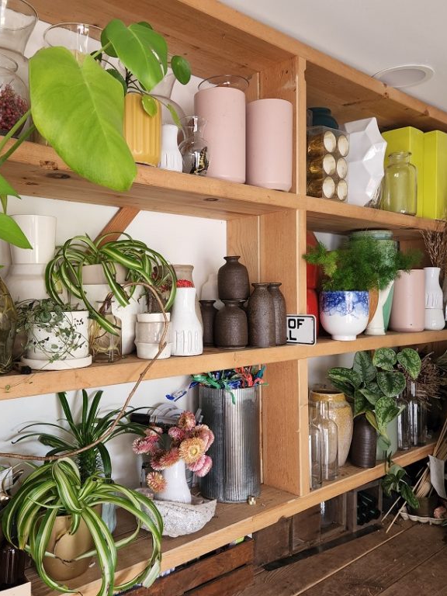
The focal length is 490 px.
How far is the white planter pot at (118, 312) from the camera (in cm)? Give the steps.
Edges: (125, 286), (125, 354)
True size ≈ 14.4 cm
Size in pixels = 354 - 286 = 68 px
Distance from the camera = focal length * true size / size in pixels = 490 * 14.4 / 68 = 103.8 cm
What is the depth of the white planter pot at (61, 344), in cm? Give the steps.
Edges: (22, 359), (92, 359)
True size ≈ 12.3 cm
Size in pixels = 92 - 22 = 70 px
Distance from the camera = focal length * true size / size in pixels = 490 * 12.3 / 70 = 86.1 cm
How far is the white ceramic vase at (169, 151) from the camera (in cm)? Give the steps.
Edges: (173, 124), (170, 170)
True size ≈ 9.9 cm
Size in pixels = sqrt((173 - 170)^2 + (170 - 124)^2) = 46 px
Distance from the camera = focal length * true size / size in pixels = 490 * 9.9 / 46 = 105.5 cm
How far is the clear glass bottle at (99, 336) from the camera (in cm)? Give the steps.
Edges: (109, 295), (109, 362)
True size ≈ 13.2 cm
Size in pixels = 362 - 295 = 67 px
Distance from the camera = focal length * true size / size in pixels = 490 * 13.2 / 67 = 96.5 cm
